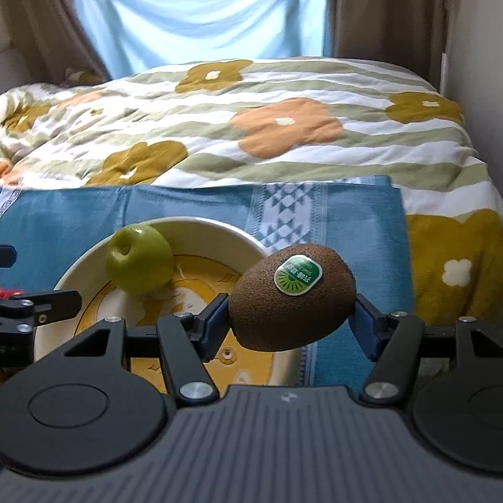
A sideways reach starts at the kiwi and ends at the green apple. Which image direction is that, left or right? Left.
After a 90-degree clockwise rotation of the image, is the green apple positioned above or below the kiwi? Above.
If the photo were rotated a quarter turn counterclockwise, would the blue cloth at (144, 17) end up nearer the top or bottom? Bottom.
